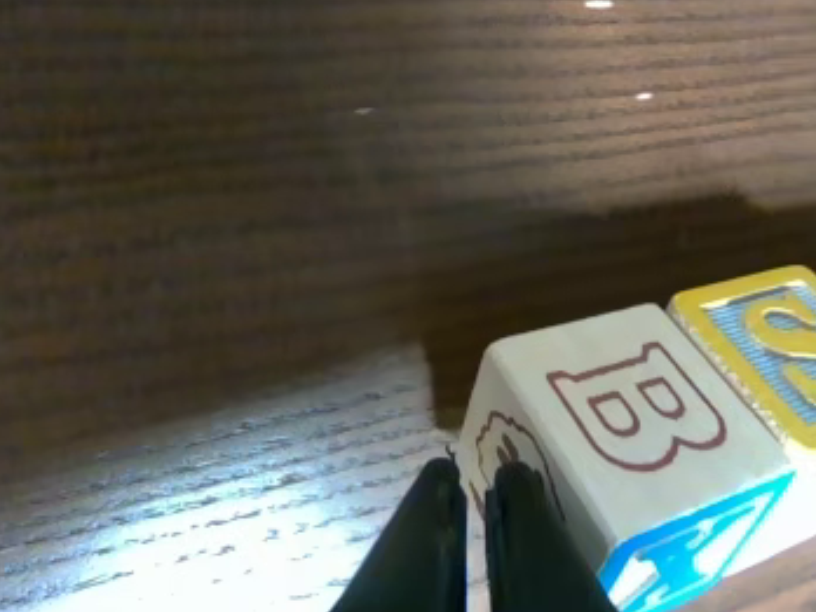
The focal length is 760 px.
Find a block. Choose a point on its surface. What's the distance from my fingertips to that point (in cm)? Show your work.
Where the fingertips would meet: at (471, 500), depth ~ 9.5 cm
Block: at (606, 406), depth ~ 9.6 cm
Ahead = object depth - fingertip depth = 9.6 - 9.5 = 0.1 cm
Right of the fingertips ~ 1.7 cm
Down from the fingertips ~ -1.1 cm
Straight-line distance = sqrt(ahead**2 + right**2 + down**2) = sqrt(0.1**2 + 1.7**2 + (-1.1)**2) = 2.0 cm
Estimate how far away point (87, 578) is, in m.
0.102
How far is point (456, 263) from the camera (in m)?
0.121
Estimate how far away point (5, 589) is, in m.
0.098
